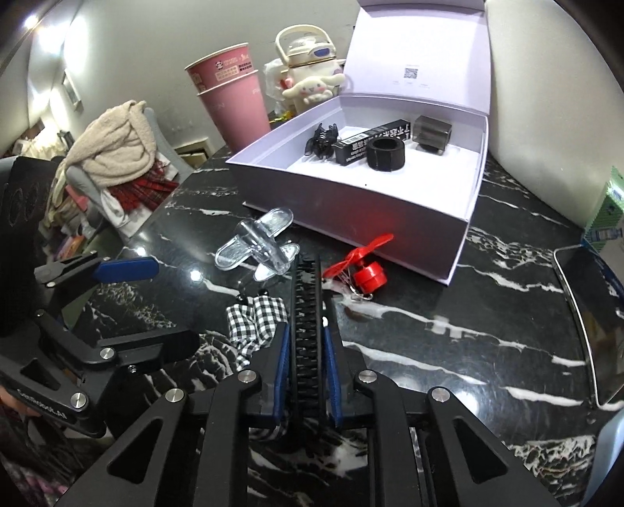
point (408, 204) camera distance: 12.4 cm
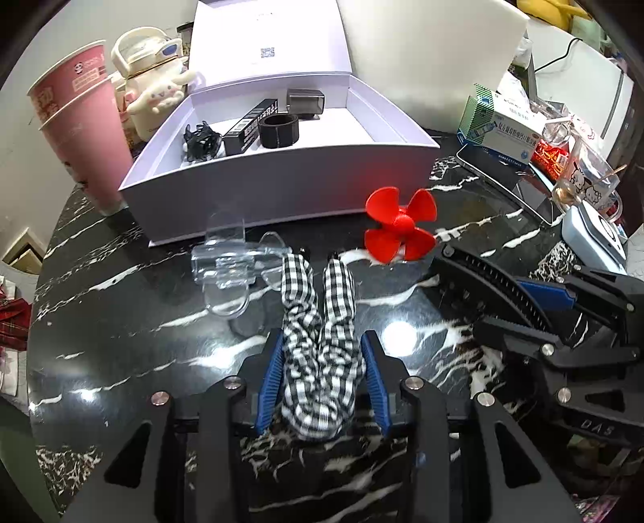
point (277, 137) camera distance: 21.6 cm
